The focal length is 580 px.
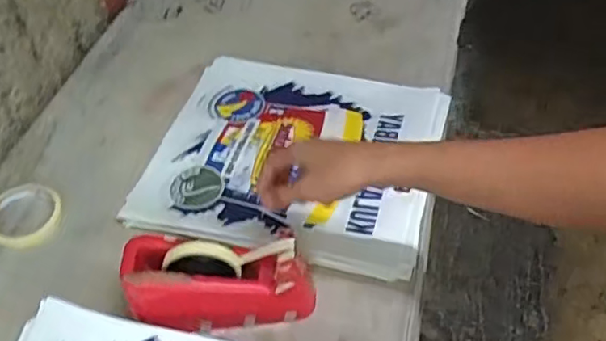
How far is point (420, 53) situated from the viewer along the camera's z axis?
1018 mm

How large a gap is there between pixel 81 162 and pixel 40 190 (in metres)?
0.080

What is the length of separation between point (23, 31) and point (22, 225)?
0.357 meters

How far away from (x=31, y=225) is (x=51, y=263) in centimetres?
8.0

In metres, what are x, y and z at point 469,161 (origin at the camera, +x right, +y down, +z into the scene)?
(0.141, -0.008, 0.489)

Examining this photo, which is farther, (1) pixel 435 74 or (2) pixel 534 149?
(1) pixel 435 74

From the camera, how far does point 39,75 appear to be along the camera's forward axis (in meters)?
1.000

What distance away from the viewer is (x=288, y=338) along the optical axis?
660mm

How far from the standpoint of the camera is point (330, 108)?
899 millimetres

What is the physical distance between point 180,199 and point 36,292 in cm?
21.1

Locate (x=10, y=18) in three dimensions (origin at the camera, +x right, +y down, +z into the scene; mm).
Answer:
(-467, -242, 921)

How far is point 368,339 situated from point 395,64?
0.539 meters

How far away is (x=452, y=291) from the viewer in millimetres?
1588

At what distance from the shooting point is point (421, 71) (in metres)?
1.021

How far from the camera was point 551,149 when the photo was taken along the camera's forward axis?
0.459 m

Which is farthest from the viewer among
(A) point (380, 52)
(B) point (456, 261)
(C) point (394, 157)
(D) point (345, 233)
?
(B) point (456, 261)

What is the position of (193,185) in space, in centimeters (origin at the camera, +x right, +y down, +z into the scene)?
(-15.4, 2.1, 81.4)

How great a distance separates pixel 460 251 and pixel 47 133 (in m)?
1.156

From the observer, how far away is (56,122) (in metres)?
0.934

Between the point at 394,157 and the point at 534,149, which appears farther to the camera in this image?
the point at 394,157

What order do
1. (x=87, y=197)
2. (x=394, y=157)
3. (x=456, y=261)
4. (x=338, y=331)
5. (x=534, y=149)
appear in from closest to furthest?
(x=534, y=149)
(x=394, y=157)
(x=338, y=331)
(x=87, y=197)
(x=456, y=261)

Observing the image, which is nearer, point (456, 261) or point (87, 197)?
point (87, 197)

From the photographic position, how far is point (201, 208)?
2.568 feet
